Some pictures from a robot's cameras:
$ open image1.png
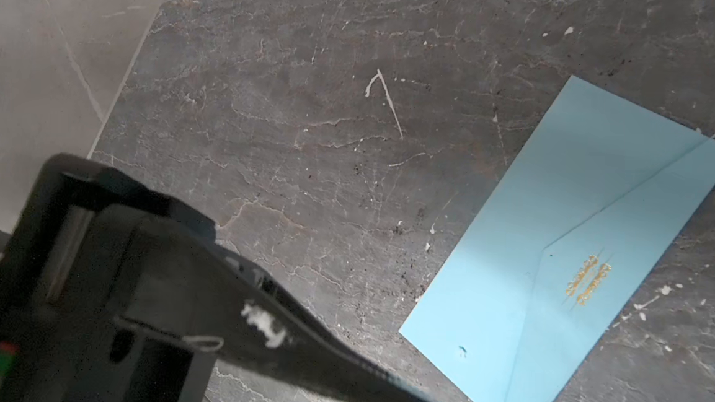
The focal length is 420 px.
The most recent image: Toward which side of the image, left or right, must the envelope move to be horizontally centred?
left
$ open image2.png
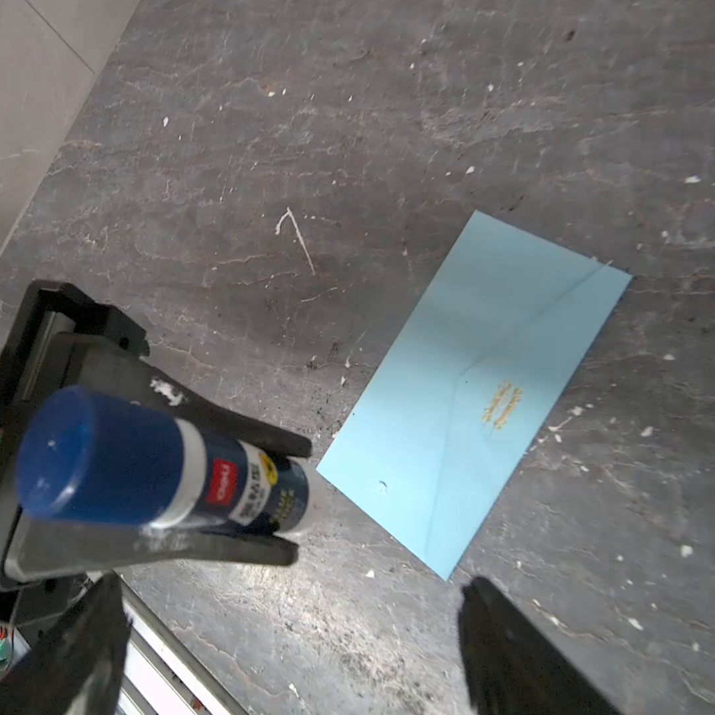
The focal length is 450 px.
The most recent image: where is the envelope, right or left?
right
